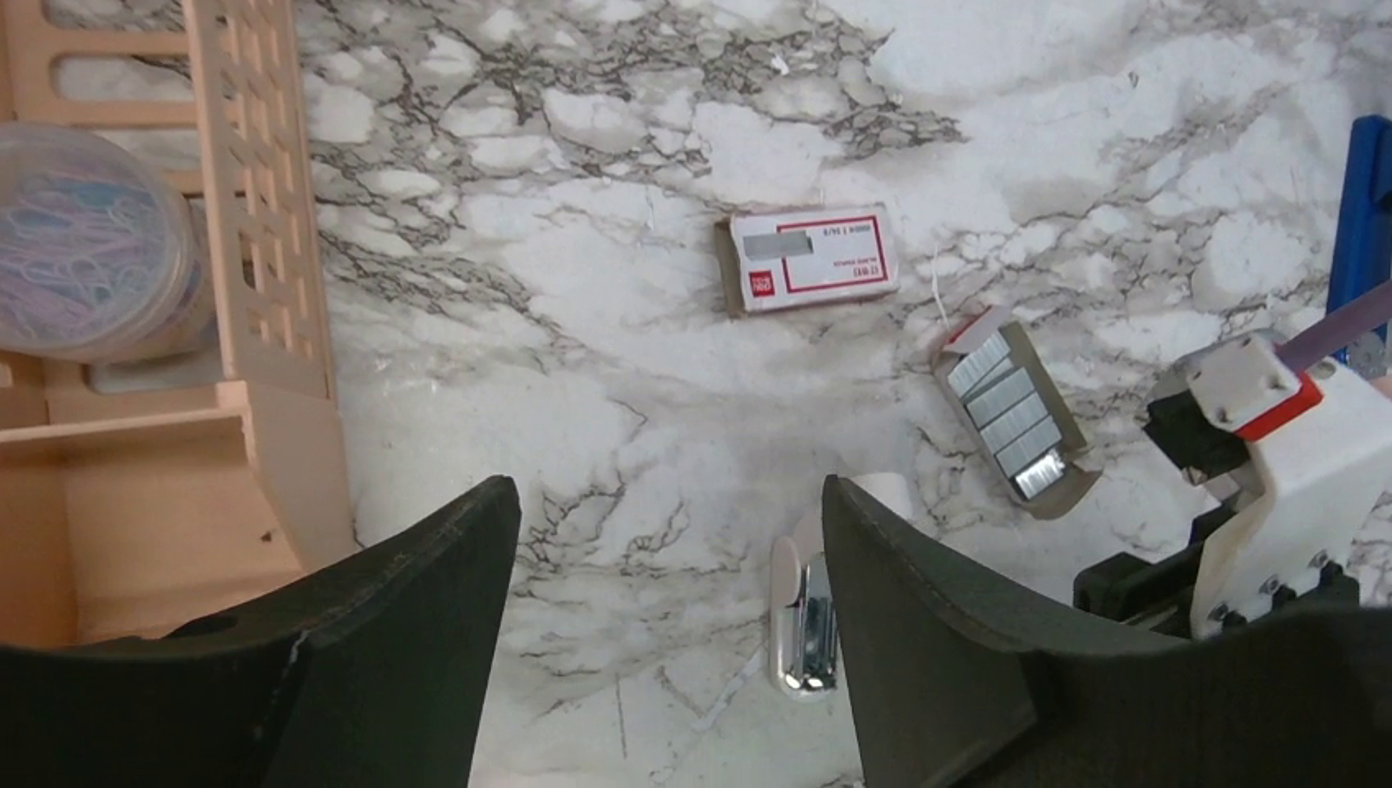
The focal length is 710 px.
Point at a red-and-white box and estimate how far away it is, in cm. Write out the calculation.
Location: (805, 258)
Opposite edges: (722, 267), (891, 246)
Size in pixels = √((891 - 722)² + (267 - 246)²) = 170 px
Physical size ≈ 7.0 cm
Distance from the camera = focal length · physical size / size in pixels = 710 · 7.0 / 170 = 29.2 cm
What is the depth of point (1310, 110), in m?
0.373
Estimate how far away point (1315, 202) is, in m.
0.371
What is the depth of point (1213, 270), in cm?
35.1
